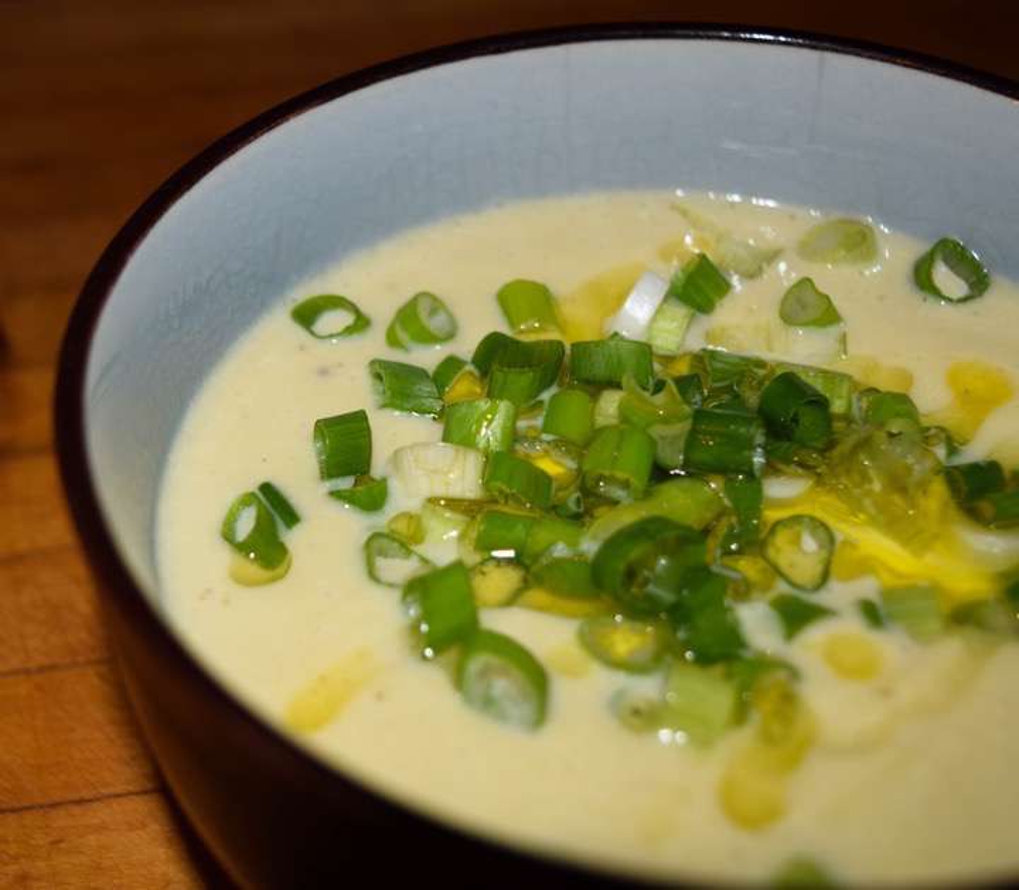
The sliced scallion ring at (330, 317): how long? -> 11 mm, roughly.
How far back from the lens is the green onion slice at (503, 679)? -> I'd estimate 246 mm.
What size is the chopped green onion at (664, 504) along its longest edge? -> I'd guess 16 mm.
Of the green onion garnish at (648, 563) and the sliced scallion ring at (330, 317), which one is farther from the camera? -> I think the sliced scallion ring.
Please work out how wide the green onion garnish at (648, 563) is. -> My estimate is 10 mm.
